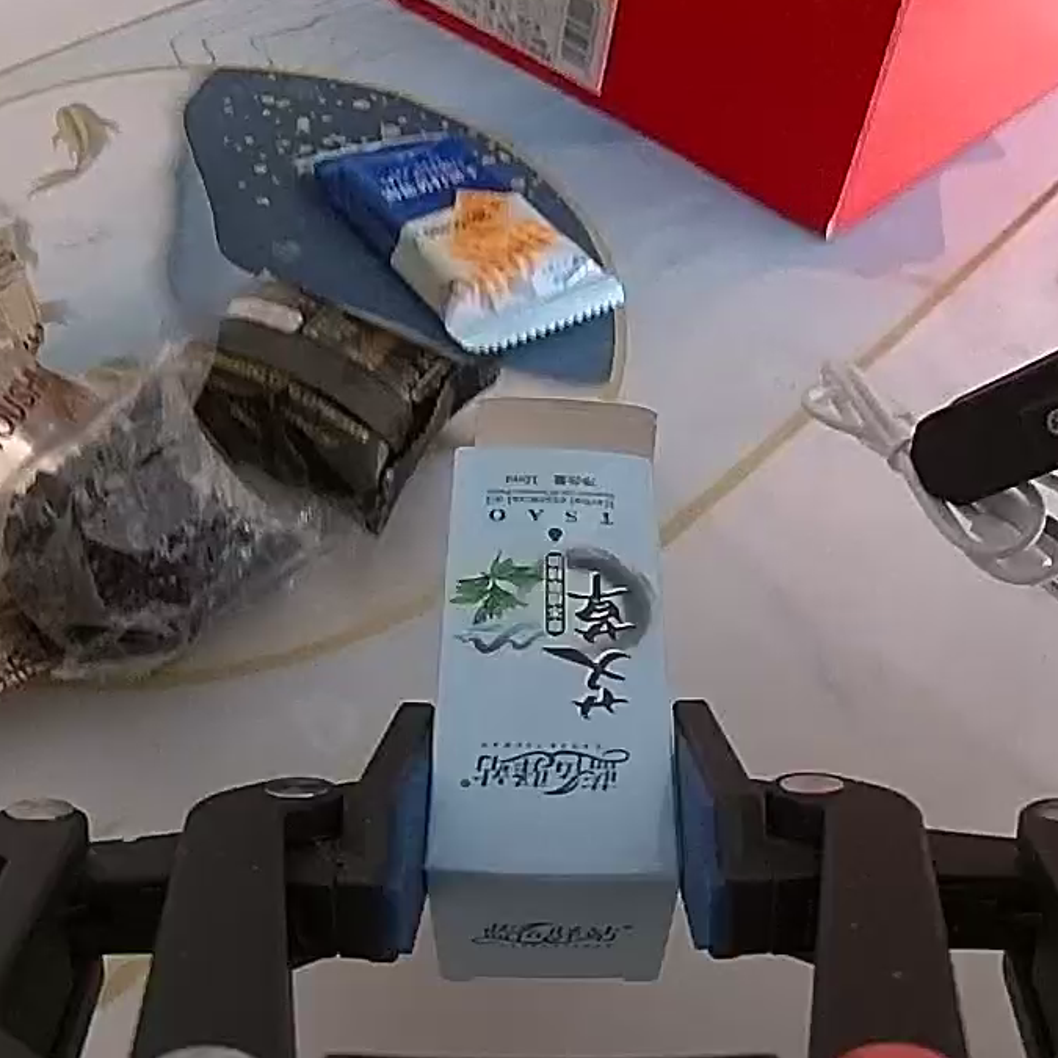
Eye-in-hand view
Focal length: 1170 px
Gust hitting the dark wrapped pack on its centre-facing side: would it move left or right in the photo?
Left.
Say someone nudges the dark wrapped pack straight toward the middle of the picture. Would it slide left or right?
Right.
